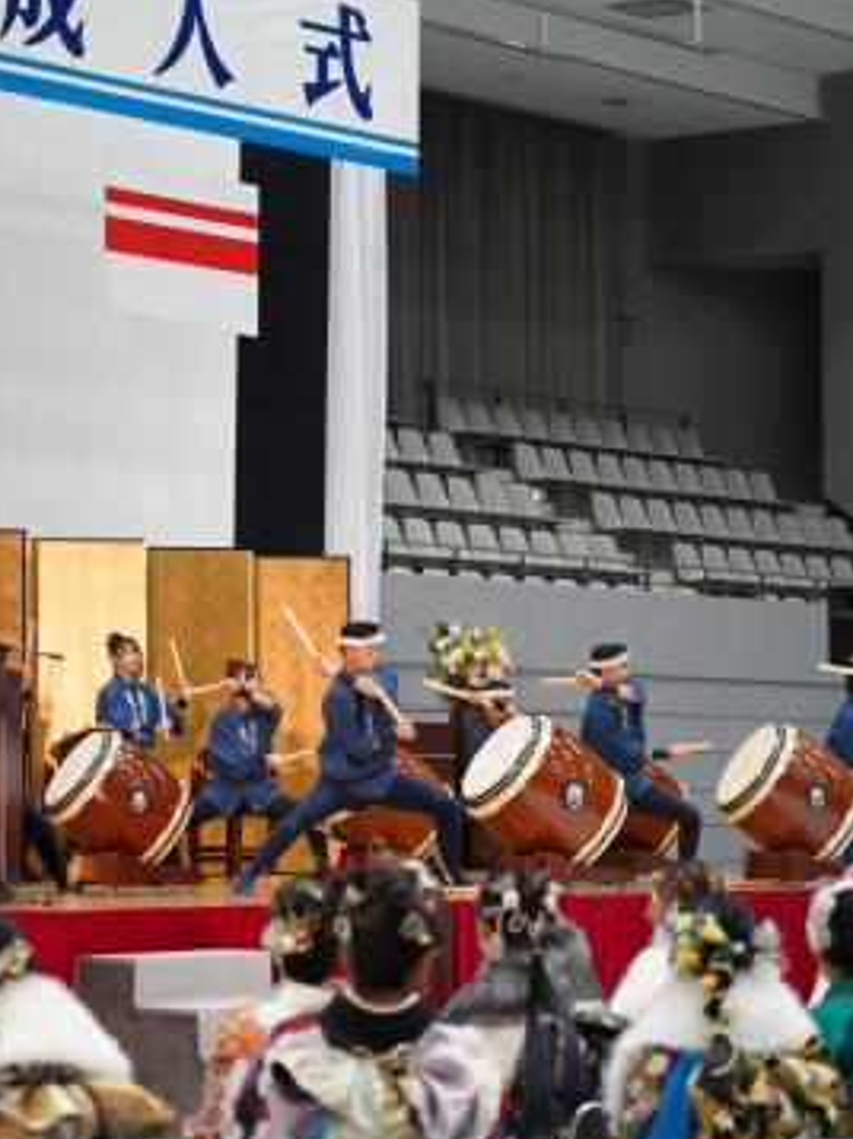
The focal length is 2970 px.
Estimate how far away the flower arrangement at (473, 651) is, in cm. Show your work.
Edges: (429, 656), (508, 656)
Real size ≈ 32.1 cm
Apparent size = 508 - 429 = 79 px
Distance from the camera = focal length · real size / apparent size = 2970 · 32.1 / 79 = 1206.8 cm
